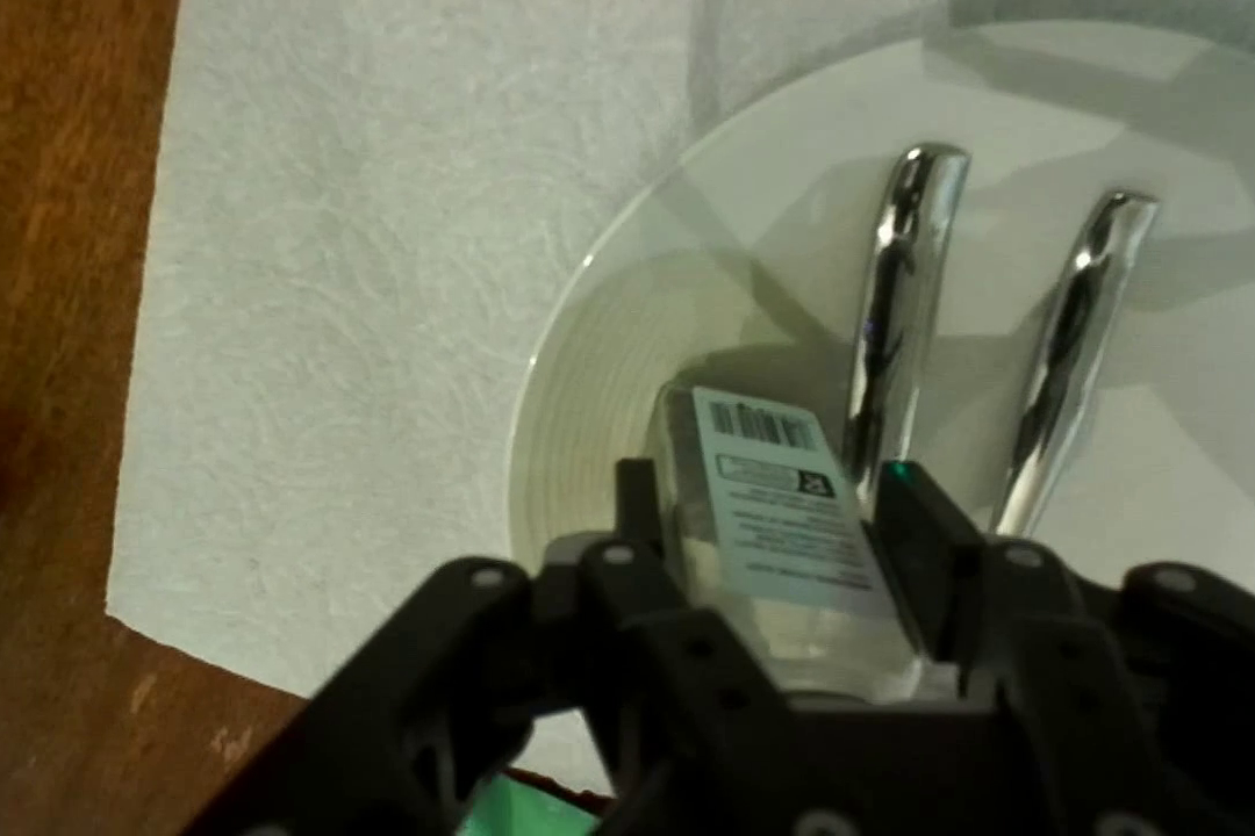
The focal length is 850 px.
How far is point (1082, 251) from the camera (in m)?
0.192
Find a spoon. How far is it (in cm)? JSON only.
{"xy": [905, 303], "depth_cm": 19.9}
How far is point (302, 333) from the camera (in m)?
0.226
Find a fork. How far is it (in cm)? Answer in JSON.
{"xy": [1080, 341], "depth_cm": 19.9}
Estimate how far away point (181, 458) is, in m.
0.244
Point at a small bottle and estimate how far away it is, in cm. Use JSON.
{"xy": [789, 501], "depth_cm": 16.3}
